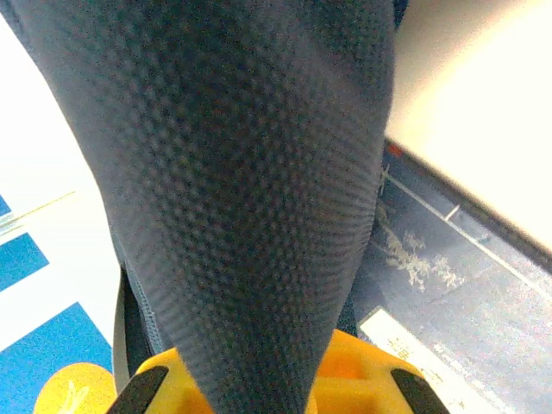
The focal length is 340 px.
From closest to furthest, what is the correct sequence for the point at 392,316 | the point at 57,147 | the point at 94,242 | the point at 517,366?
the point at 517,366 < the point at 392,316 < the point at 57,147 < the point at 94,242

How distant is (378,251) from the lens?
7.41 inches

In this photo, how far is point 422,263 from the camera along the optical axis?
0.559ft

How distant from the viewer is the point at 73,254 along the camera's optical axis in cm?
81.8

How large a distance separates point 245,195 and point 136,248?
20mm

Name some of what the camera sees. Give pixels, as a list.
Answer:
- dark padded mesh strap [250, 173]

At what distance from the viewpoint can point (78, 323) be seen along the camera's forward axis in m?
0.77

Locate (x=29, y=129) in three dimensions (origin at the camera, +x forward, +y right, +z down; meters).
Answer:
(0.596, -0.434, -0.137)

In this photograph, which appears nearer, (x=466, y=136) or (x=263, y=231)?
(x=263, y=231)

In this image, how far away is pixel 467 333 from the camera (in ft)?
0.57

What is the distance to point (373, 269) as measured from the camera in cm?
19.8

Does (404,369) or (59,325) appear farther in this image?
(59,325)

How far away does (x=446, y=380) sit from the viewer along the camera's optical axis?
0.20 meters

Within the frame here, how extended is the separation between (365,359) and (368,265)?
139mm

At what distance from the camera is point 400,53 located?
0.13m

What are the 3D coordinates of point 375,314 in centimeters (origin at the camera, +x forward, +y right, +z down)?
(22.0, 6.6, 7.0)

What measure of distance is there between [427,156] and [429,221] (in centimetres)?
3.2

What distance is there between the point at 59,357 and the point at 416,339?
2.625 ft
